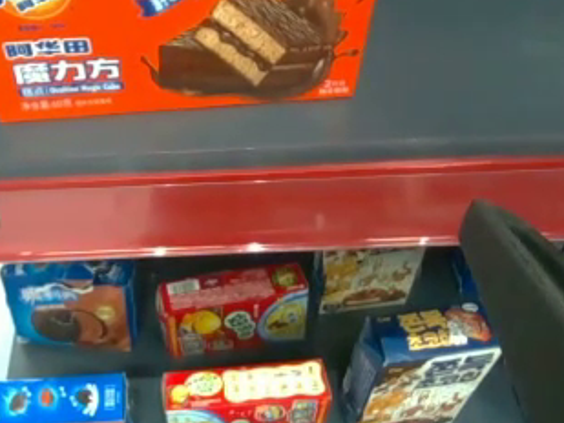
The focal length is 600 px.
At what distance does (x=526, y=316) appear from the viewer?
0.361 ft

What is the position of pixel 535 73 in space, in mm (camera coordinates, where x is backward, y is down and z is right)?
(-322, -66, 121)

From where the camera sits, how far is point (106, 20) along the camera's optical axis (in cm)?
23.5

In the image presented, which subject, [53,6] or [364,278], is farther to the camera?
[364,278]

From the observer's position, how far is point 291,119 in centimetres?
27.8

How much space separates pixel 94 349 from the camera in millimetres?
601

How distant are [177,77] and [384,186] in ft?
0.33

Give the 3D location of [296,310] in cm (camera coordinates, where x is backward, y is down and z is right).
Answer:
(-59.4, 9.7, 1.4)

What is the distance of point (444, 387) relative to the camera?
0.55 m

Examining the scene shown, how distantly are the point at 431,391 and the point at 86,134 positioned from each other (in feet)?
1.34

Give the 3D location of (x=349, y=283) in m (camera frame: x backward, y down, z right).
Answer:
(-0.614, 0.072, 0.065)

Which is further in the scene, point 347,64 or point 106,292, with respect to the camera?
point 106,292

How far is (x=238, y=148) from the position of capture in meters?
0.26

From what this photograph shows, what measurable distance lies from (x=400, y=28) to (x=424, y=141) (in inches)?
3.52

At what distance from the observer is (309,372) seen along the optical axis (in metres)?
0.55

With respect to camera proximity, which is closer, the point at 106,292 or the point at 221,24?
the point at 221,24

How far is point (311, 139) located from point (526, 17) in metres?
0.16

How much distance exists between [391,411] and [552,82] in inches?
13.49

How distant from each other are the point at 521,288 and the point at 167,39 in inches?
7.15

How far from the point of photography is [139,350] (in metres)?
0.60

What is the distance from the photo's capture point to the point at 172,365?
1.966 ft
